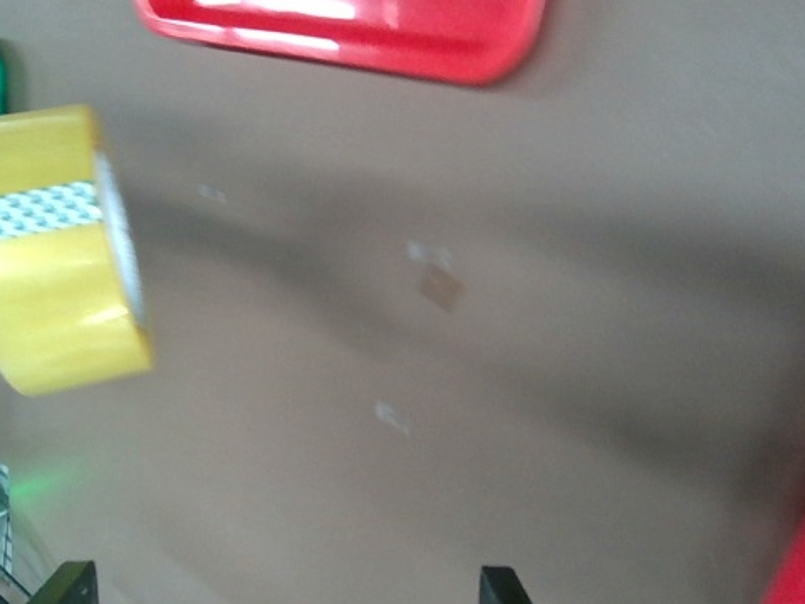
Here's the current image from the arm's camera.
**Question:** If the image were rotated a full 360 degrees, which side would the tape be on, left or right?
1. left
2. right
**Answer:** 1

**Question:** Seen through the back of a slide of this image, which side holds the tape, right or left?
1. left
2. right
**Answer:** 2

